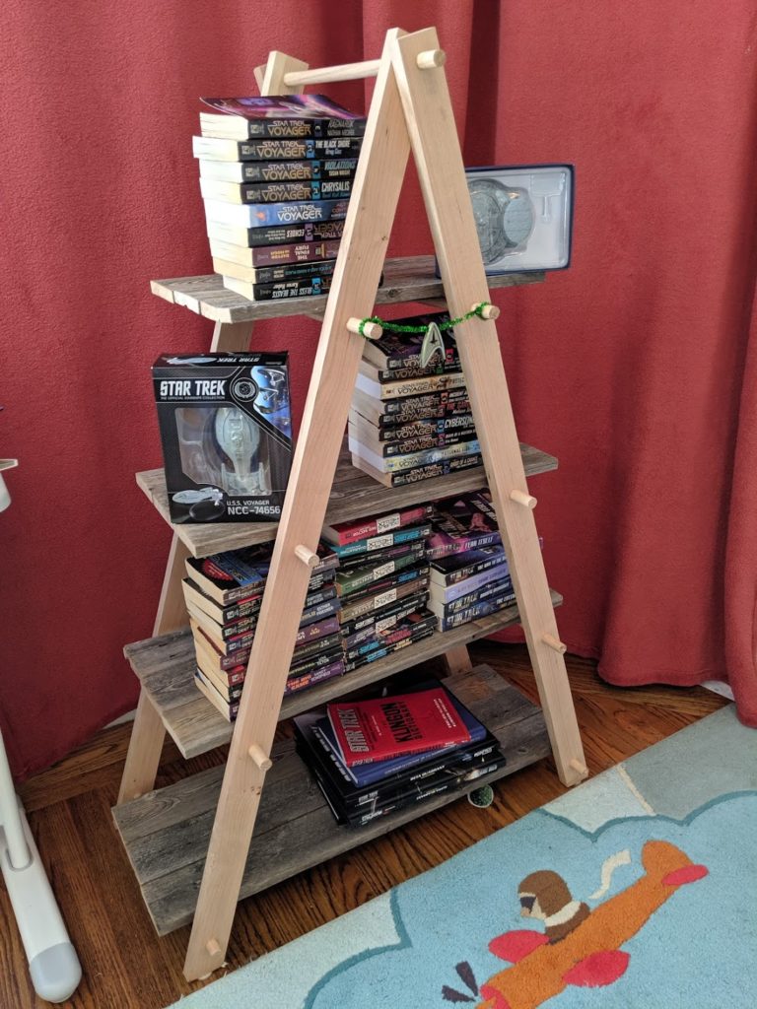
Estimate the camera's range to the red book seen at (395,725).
Looks like 172.7cm.

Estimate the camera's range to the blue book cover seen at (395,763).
Looks like 165.5cm.

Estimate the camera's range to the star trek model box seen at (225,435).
Looks like 138.6cm.

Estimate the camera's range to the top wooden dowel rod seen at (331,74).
Looks like 141.3cm.

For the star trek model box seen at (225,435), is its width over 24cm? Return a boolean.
False

